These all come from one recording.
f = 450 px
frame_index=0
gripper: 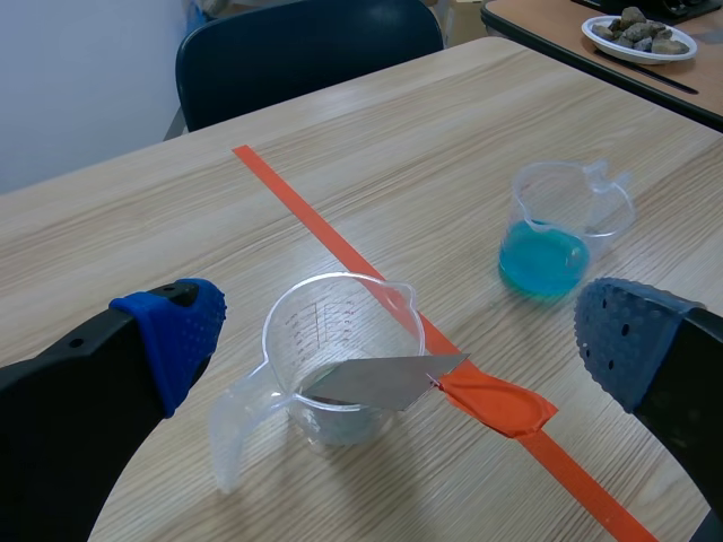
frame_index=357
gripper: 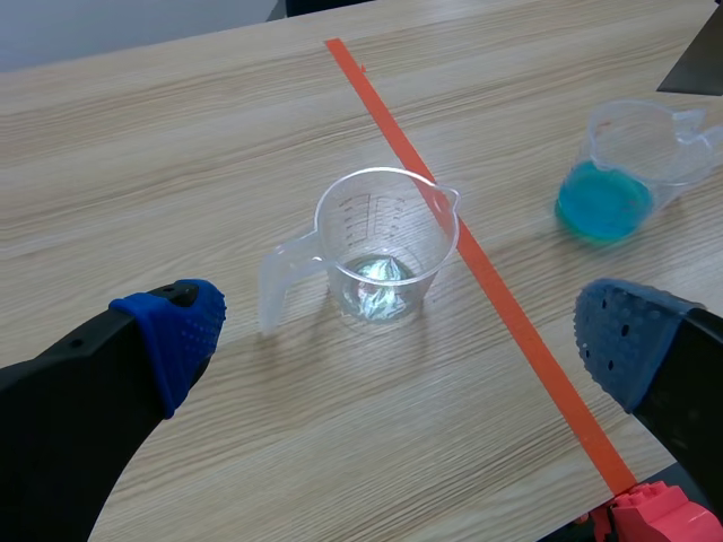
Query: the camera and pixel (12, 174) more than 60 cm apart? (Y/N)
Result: N
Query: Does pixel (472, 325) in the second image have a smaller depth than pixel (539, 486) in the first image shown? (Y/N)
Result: N
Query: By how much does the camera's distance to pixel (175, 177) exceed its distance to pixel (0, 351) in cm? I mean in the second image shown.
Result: About 8.6 cm
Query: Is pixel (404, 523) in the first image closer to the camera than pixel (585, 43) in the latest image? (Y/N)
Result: Y
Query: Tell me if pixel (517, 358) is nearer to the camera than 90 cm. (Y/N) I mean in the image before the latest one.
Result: Y
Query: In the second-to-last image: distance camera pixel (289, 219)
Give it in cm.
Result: About 44.5 cm
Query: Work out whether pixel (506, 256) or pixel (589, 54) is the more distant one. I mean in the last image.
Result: Pixel (589, 54)
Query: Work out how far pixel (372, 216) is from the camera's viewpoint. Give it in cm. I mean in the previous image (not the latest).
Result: About 45.4 cm
